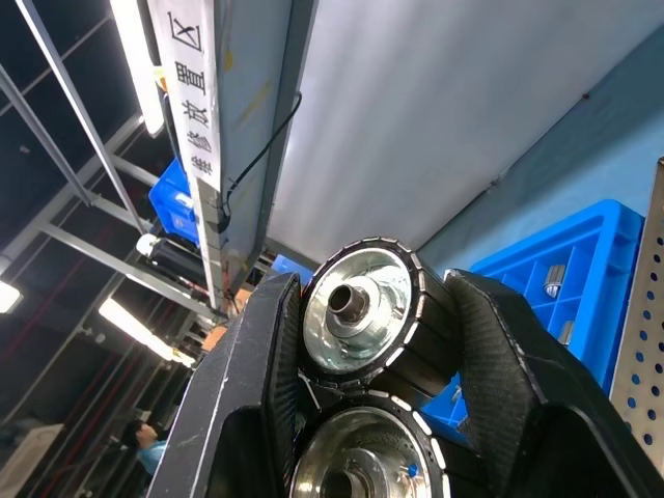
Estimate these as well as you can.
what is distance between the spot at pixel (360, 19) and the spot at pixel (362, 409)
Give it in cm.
65.1cm
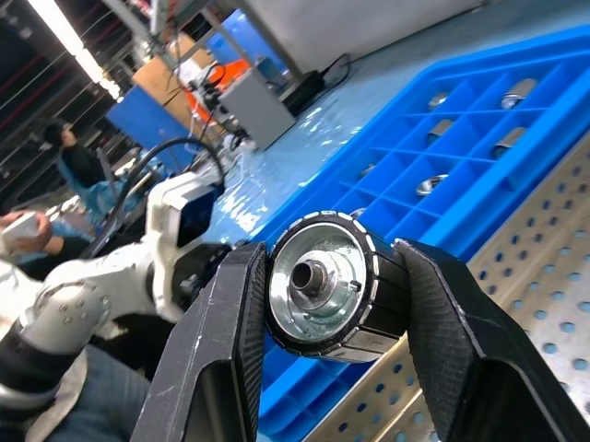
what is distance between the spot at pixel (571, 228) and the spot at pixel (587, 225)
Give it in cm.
0.8cm
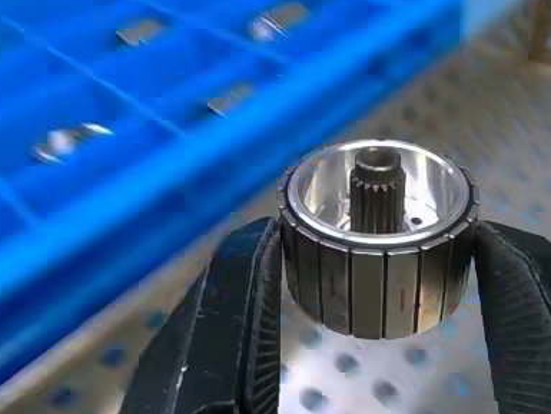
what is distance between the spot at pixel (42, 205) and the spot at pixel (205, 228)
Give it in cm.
6.5cm
